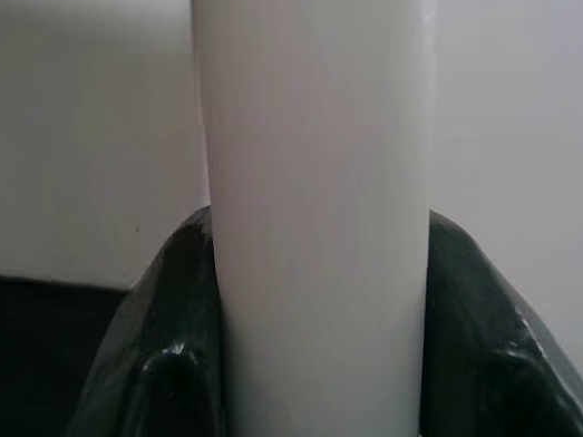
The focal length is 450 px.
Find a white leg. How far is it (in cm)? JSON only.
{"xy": [311, 41], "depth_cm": 5.9}
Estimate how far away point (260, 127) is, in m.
0.06
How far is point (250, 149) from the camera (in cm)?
6.1
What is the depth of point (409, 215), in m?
0.06
